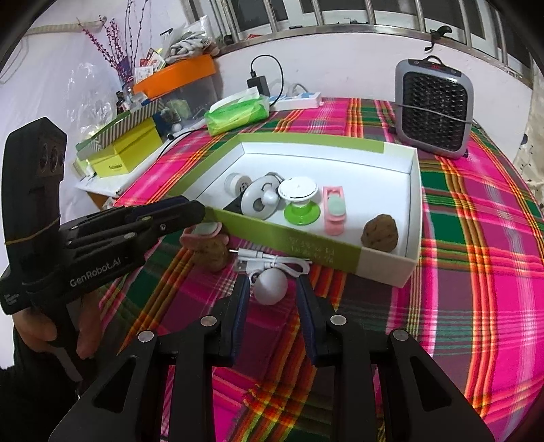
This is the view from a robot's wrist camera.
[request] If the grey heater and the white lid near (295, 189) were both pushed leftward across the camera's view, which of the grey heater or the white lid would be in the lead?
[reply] the white lid
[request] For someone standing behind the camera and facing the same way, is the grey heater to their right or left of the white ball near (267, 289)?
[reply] right
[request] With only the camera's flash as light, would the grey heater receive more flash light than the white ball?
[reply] no
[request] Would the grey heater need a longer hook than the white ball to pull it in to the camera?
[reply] yes
